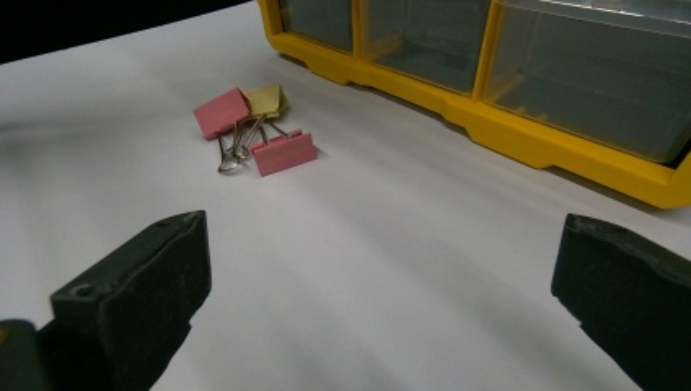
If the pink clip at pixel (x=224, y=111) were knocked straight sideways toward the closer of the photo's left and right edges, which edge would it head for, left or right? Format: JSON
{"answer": "left"}
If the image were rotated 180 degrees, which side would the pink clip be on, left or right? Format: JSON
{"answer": "right"}
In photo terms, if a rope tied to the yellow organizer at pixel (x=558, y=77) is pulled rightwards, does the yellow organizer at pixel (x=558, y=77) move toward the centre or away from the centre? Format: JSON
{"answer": "away from the centre"}
